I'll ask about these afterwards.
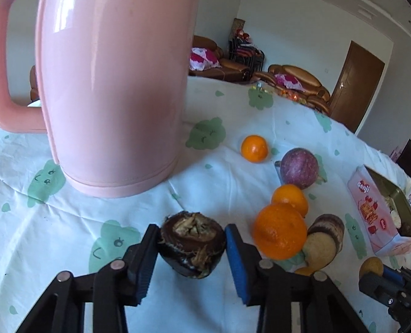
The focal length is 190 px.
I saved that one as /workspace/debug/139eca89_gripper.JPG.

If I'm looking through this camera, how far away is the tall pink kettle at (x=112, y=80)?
Its depth is about 101 mm.

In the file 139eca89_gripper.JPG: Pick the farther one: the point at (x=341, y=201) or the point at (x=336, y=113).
I'd go with the point at (x=336, y=113).

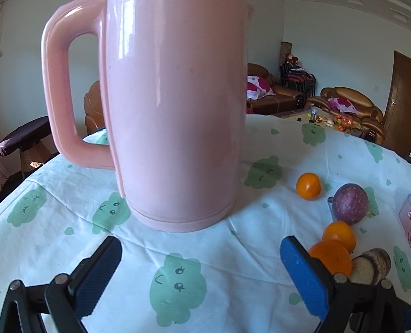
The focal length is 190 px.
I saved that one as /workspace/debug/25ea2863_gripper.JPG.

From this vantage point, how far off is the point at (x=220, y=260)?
Somewhere near 152 mm.

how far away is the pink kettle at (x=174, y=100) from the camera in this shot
I'd estimate 129 mm.

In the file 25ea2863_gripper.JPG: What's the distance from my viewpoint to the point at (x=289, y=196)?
I'd estimate 225 mm.

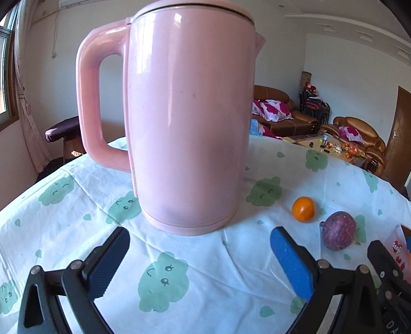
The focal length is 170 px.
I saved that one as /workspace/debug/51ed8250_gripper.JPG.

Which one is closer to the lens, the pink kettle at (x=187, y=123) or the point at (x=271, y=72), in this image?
That would be the pink kettle at (x=187, y=123).

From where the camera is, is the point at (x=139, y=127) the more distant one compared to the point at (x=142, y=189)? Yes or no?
no

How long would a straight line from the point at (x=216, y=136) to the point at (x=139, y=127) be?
Around 68 mm, point to point.

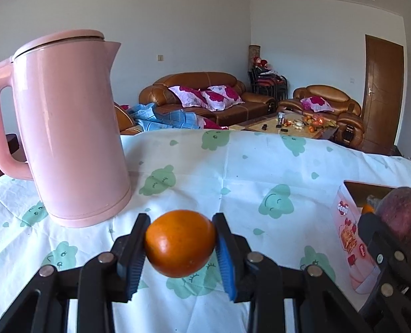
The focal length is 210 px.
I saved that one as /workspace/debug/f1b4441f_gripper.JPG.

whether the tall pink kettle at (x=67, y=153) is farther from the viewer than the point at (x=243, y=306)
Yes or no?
yes

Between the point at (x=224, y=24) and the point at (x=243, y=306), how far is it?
It comes to 4223 mm.

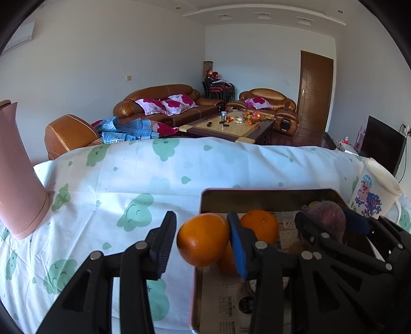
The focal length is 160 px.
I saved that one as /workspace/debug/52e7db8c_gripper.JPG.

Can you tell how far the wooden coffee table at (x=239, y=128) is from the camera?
It's 1504 mm away.

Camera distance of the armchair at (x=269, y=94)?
About 3046 mm from the camera.

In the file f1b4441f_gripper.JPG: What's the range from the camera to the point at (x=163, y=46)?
Approximately 2504 mm.

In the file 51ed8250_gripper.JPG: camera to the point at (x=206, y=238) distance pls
That's 177 mm.

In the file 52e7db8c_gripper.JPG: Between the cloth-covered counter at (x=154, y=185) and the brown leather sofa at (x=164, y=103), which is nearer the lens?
The cloth-covered counter is closer to the camera.

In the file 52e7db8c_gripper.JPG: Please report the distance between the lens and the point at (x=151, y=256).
Estimated at 69 mm.

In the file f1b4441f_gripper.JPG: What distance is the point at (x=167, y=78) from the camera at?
Maybe 2565 mm.

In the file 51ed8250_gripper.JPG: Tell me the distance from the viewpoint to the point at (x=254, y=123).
About 1400 mm from the camera.

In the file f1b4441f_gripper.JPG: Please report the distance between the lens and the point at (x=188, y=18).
I'd say 2629 mm.

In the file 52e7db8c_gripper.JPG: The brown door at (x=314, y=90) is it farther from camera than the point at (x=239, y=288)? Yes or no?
yes

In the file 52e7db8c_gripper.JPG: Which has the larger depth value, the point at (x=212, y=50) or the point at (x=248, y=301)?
The point at (x=212, y=50) is deeper.

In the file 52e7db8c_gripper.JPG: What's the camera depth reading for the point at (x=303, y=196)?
About 180 mm.

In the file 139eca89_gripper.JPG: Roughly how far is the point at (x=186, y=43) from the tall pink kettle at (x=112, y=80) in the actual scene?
Around 70 mm.

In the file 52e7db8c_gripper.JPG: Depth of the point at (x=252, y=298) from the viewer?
I'd say 109 mm.

